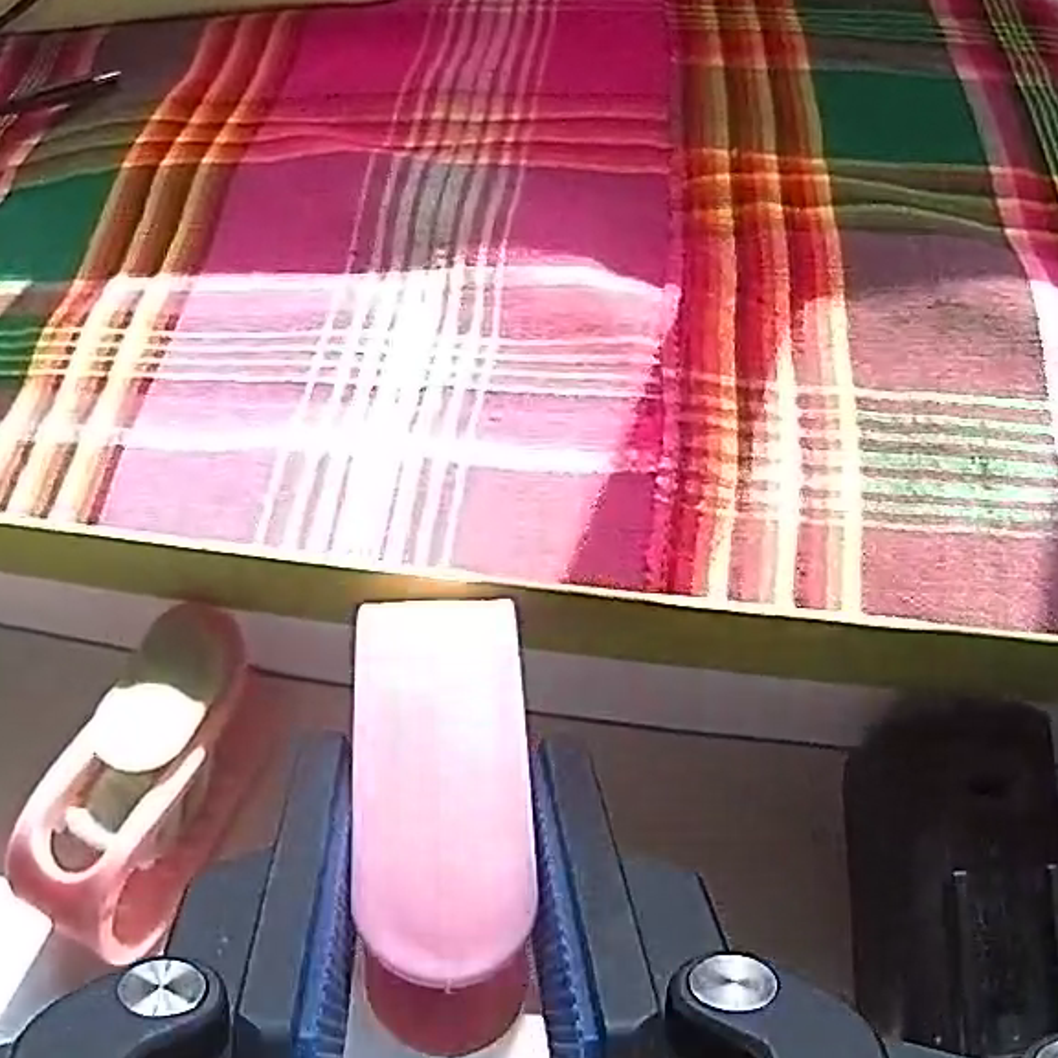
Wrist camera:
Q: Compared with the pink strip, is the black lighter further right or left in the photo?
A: right
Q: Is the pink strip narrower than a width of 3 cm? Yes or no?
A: yes
